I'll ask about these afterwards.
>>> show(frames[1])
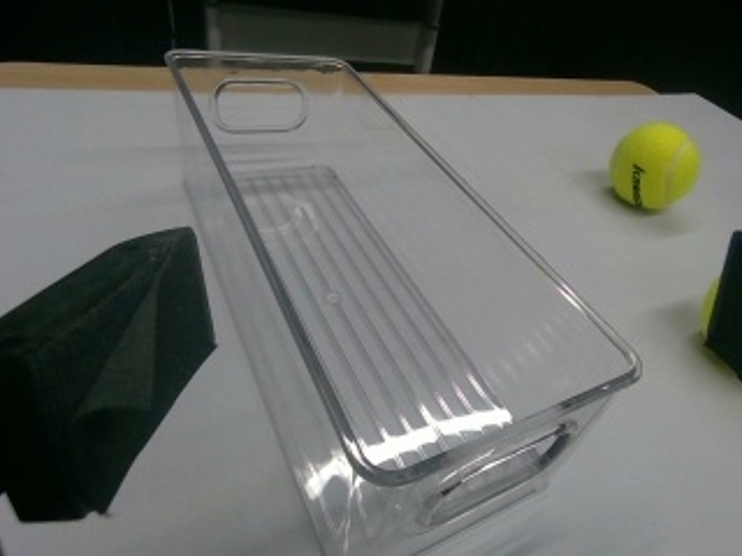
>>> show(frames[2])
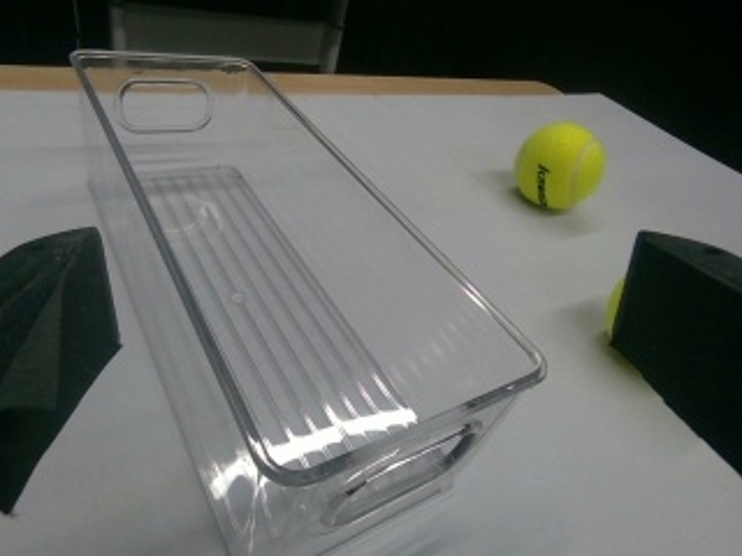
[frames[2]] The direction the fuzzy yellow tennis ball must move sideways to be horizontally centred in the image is left.
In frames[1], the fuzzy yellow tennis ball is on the right.
